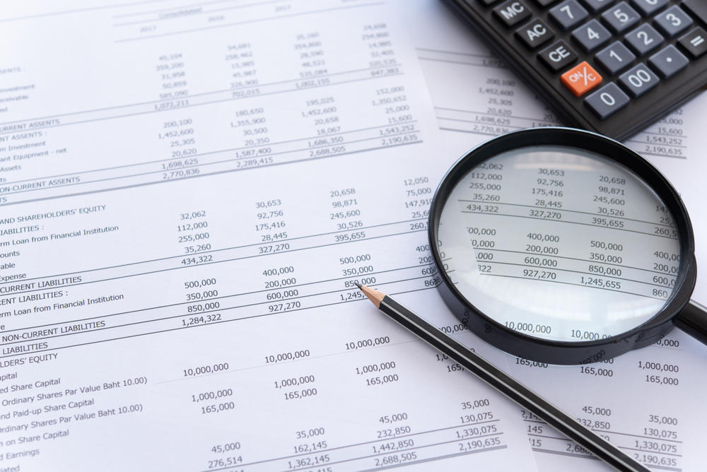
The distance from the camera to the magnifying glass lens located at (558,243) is 291 mm.
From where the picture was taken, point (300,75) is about 337 mm away.
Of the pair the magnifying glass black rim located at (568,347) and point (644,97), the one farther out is point (644,97).
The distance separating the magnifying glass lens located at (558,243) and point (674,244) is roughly 34 mm.
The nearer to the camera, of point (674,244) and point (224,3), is point (674,244).
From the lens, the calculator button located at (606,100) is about 312 mm away.
